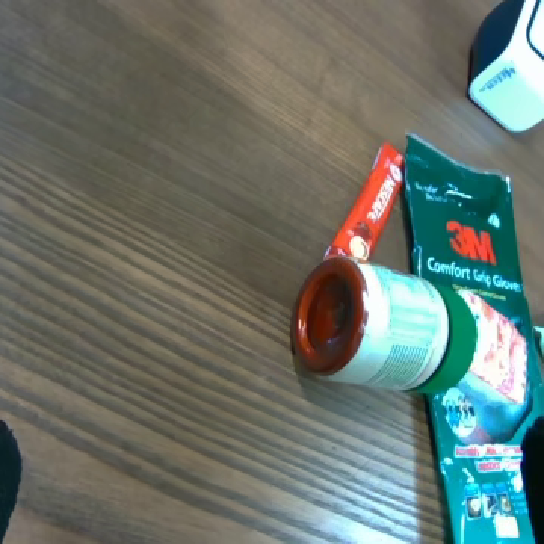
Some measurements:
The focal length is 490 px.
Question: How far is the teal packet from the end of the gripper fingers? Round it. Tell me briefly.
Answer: Looks like 35 centimeters.

